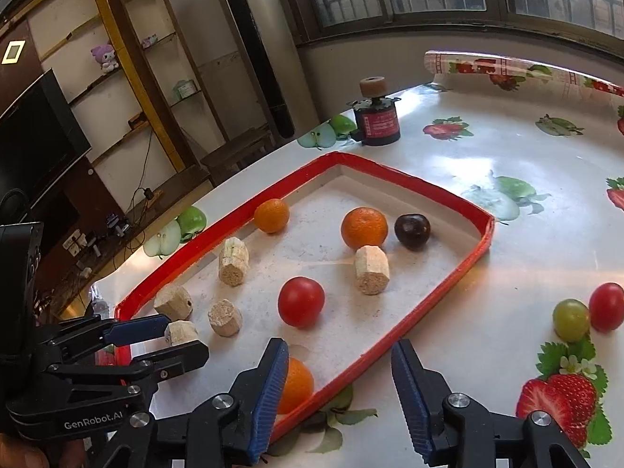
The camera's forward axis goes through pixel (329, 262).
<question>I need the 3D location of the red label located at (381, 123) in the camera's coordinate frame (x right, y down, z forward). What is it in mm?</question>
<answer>(57, -192, 341)</answer>
